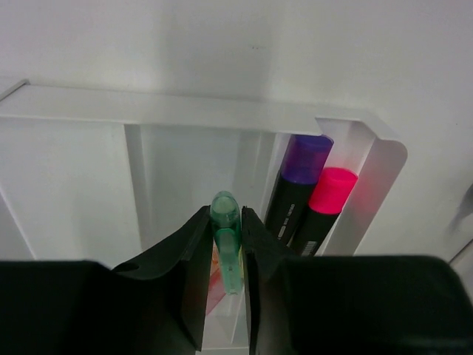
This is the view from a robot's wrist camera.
If a grasp were aimed at the exact centre of this view, on which side of the gripper would the pink-capped marker at 327,198 be, right or left?
[A] right [B] left
Answer:
A
With pixel x increasing to the right, is the pink-capped marker at 327,198's x-coordinate minus the image centre's x positive or negative?
[A] negative [B] positive
Answer:
B
